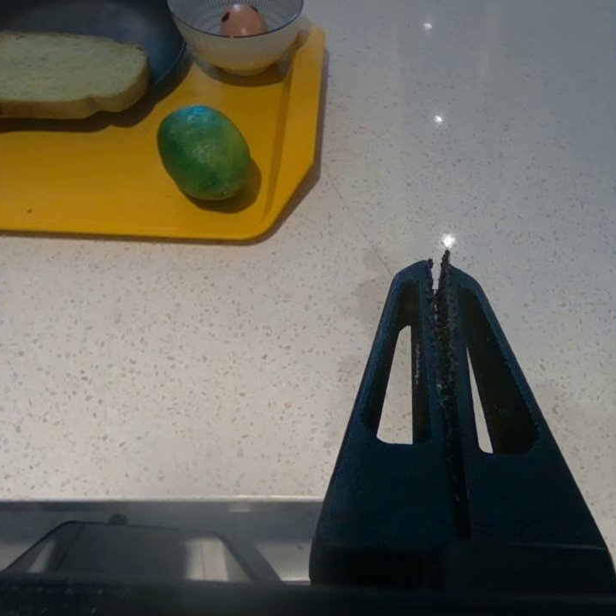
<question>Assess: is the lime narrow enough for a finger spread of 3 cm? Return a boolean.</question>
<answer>false</answer>
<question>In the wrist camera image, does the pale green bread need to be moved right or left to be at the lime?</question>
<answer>right</answer>
